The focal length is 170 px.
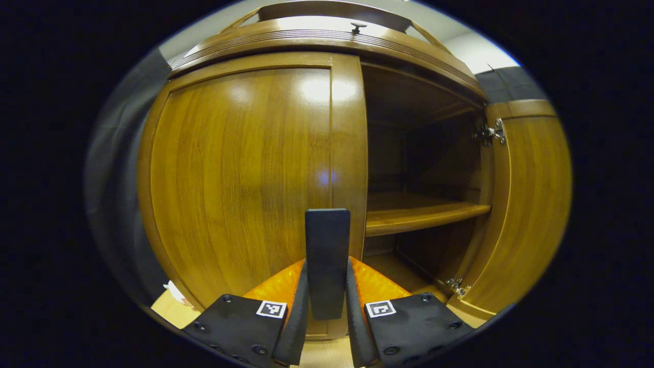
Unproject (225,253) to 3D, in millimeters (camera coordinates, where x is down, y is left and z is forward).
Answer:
(81, 107, 136)

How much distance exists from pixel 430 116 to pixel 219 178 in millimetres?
421

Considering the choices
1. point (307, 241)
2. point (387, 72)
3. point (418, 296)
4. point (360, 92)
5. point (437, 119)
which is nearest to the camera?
point (418, 296)

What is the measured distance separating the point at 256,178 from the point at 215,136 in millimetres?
65

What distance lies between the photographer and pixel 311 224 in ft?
0.339

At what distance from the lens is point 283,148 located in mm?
131

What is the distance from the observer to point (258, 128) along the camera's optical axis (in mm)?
128

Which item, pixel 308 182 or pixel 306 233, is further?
pixel 308 182

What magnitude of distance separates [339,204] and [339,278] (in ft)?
0.225

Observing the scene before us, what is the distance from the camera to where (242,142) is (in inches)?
5.06

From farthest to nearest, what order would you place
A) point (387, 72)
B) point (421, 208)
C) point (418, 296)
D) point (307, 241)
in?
point (421, 208) > point (387, 72) > point (307, 241) > point (418, 296)

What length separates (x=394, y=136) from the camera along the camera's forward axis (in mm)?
496

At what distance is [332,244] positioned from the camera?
0.339ft

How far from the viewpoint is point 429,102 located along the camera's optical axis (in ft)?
0.723

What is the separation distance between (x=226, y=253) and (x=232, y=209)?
0.193ft

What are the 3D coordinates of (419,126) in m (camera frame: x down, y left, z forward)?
(-0.199, -0.270, 0.388)

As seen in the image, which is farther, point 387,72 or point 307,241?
point 387,72

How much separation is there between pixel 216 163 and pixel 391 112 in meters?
0.367

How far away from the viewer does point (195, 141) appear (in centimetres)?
12.0

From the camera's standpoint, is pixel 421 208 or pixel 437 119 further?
pixel 437 119

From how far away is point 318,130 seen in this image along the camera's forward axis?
13.3 centimetres

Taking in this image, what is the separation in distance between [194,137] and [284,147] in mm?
102

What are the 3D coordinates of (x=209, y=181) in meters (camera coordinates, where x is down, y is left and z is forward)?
(-0.006, 0.111, 0.128)
